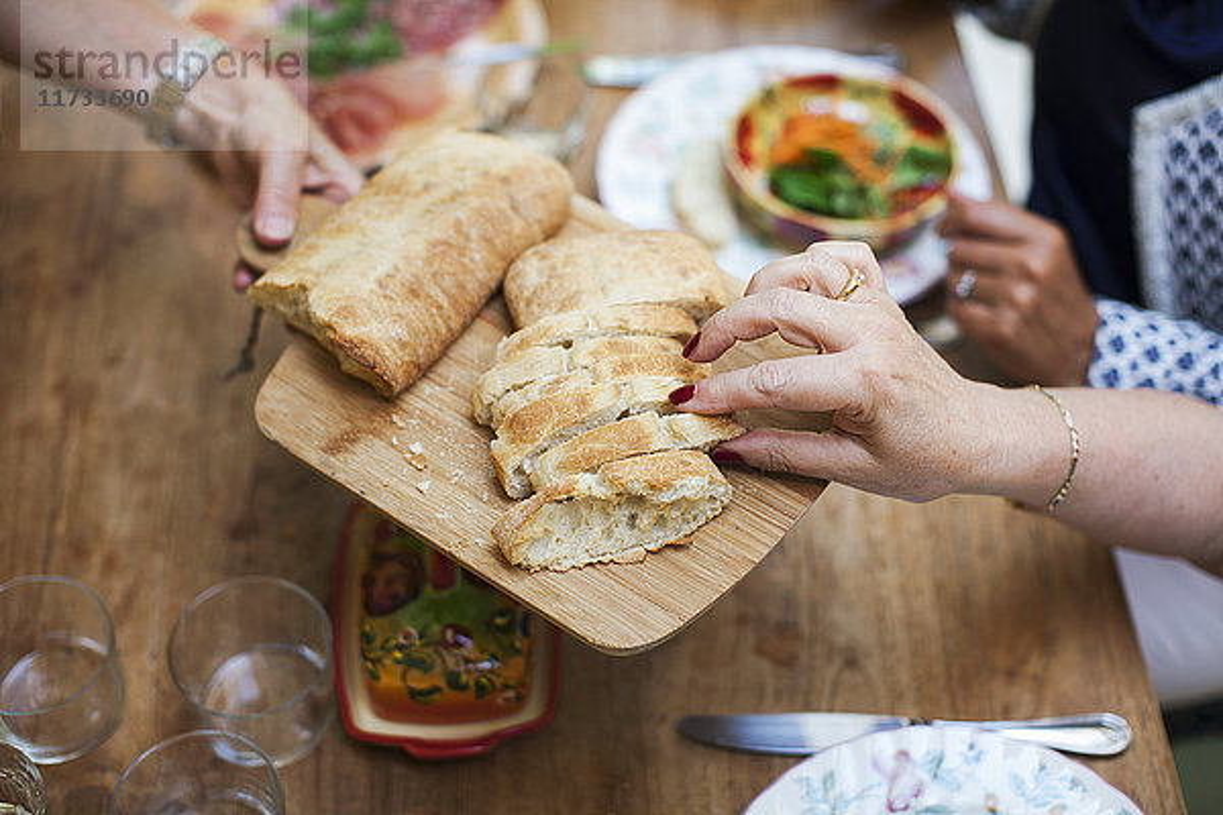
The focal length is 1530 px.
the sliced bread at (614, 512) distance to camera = 66.3 cm.
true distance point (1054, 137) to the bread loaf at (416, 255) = 46.1 cm.
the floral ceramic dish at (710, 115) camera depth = 100.6 cm.
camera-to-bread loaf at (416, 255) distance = 72.2 cm.
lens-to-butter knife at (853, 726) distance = 74.3 cm.
